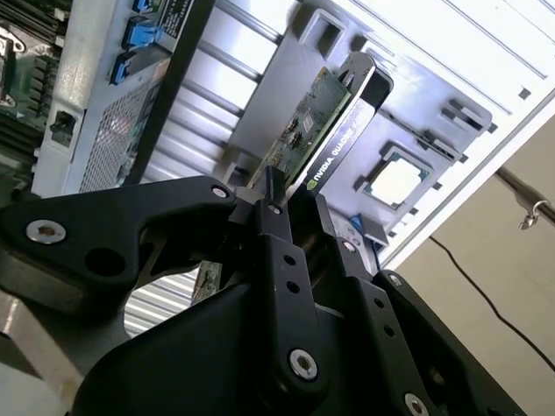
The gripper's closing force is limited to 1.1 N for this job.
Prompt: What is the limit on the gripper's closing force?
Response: The gripper's closing force is limited to 1.1 N.

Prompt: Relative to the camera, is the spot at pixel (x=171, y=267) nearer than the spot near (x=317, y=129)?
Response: Yes

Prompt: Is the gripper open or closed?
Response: The gripper is mostly closed, with its fingertips close together.

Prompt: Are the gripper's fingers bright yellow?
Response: No, the gripper's fingers are black.

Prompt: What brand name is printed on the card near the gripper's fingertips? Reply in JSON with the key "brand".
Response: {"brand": "NVIDIA"}

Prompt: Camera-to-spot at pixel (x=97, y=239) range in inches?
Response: Looks like 2.7 inches.

